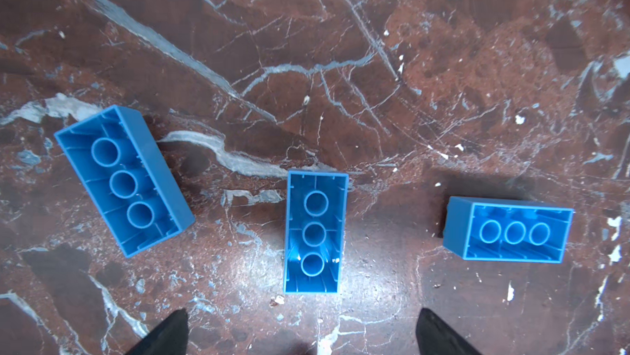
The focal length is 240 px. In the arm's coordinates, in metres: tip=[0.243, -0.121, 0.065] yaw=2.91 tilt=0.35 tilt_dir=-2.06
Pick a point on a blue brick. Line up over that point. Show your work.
Blue brick: at (317, 191)
Where the gripper would land: (292, 276)
Gap right in the image ≈ 0.013 m
Gap up in the image ≈ 0.045 m
Image right, in the arm's axes = (cos(yaw), sin(yaw)) = (cos(2.91), sin(2.91)) = (-0.973, 0.230)
Image up, in the arm's axes = (-sin(yaw), cos(yaw)) = (-0.230, -0.973)
Move = gap right · image right + gap up · image up = 0.013 · (-0.973, 0.230) + 0.045 · (-0.230, -0.973) = (-0.023, -0.041) m
Target = tip + move = (0.243, -0.121) + (-0.023, -0.041) = (0.220, -0.162) m
Distance to move = √((-0.023)² + (-0.041)²) = 0.047 m
Lined up to begin with (within 0.02 m)? 0.047 ≥ 0.02, so no
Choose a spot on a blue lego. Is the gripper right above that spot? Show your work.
Blue lego: at (109, 147)
Where the gripper would land: (292, 276)
Gap right in the image ≈ -0.091 m
Gap up in the image ≈ 0.067 m
Image right, in the arm's axes = (cos(yaw), sin(yaw)) = (cos(2.91), sin(2.91)) = (-0.973, 0.230)
Image up, in the arm's axes = (-sin(yaw), cos(yaw)) = (-0.230, -0.973)
Move = gap right · image right + gap up · image up = -0.091 · (-0.973, 0.230) + 0.067 · (-0.230, -0.973) = (0.073, -0.086) m
Target = tip + move = (0.243, -0.121) + (0.073, -0.086) = (0.316, -0.207) m
Distance to move = √(0.073² + (-0.086)²) = 0.113 m
Lined up (within 0.02 m)? 0.113 ≥ 0.02, so no
